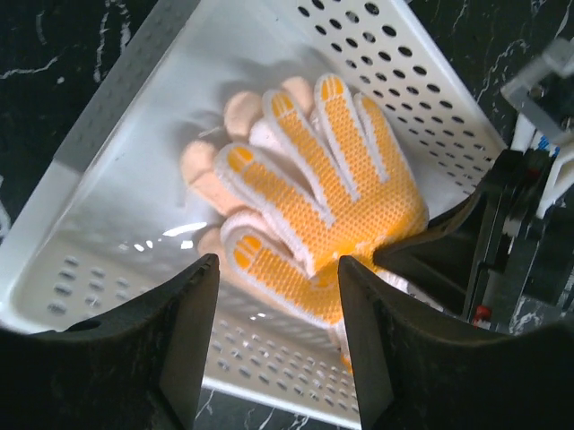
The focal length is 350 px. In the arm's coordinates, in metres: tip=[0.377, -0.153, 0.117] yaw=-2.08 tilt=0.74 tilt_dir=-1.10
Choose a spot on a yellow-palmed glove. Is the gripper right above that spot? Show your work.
Yellow-palmed glove: at (352, 201)
Spot straight below the gripper: (219, 214)
Error right in the image ≈ 0.084 m
Error up in the image ≈ 0.006 m
Image right, in the arm's axes = (cos(yaw), sin(yaw)) = (cos(-2.08), sin(-2.08)) = (-0.487, -0.873)
Image up, in the arm's axes = (-sin(yaw), cos(yaw)) = (0.873, -0.487)
Move = error right × image right + error up × image up = 0.084 × (-0.487, -0.873) + 0.006 × (0.873, -0.487) = (-0.036, -0.076) m
New position = tip + move = (0.377, -0.153) + (-0.036, -0.076) = (0.341, -0.229) m
Distance to move = √((-0.036)² + (-0.076)²) = 0.084 m
Lined up (within 0.02 m)? 0.084 ≥ 0.02, so no
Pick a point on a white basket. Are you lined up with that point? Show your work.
White basket: at (110, 193)
Spot straight below the gripper: (219, 214)
Error right in the image ≈ -0.061 m
Error up in the image ≈ 0.016 m
Image right, in the arm's axes = (cos(yaw), sin(yaw)) = (cos(-2.08), sin(-2.08)) = (-0.487, -0.873)
Image up, in the arm's axes = (-sin(yaw), cos(yaw)) = (0.873, -0.487)
Move = error right × image right + error up × image up = -0.061 × (-0.487, -0.873) + 0.016 × (0.873, -0.487) = (0.044, 0.045) m
New position = tip + move = (0.377, -0.153) + (0.044, 0.045) = (0.421, -0.108) m
Distance to move = √(0.044² + 0.045²) = 0.063 m
Lined up (within 0.02 m)? 0.063 ≥ 0.02, so no
